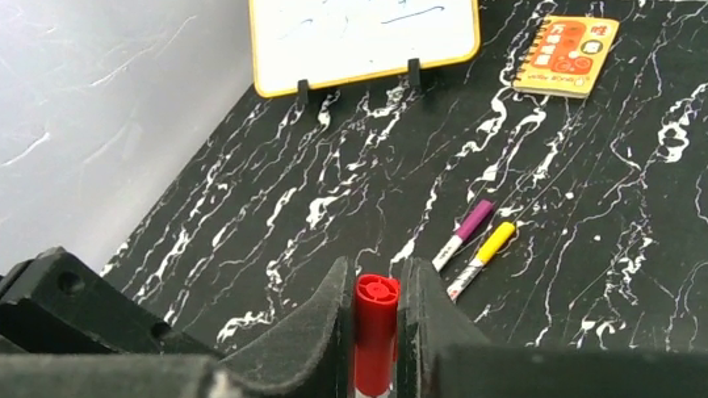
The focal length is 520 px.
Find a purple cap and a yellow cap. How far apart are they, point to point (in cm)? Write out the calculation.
Purple cap: pixel (485, 206), depth ≈ 46.0 cm
Yellow cap: pixel (506, 229), depth ≈ 43.9 cm
Offset in the image plane ≈ 2.4 cm
Depth offset = 46.0 − 43.9 = 2.1 cm
Straight-line distance = √(offset in the image plane² + depth offset²) = √(2.4² + 2.1²) = 3.2 cm
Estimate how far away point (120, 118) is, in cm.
64.2
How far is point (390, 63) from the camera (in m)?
0.59
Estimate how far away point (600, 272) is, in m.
0.40
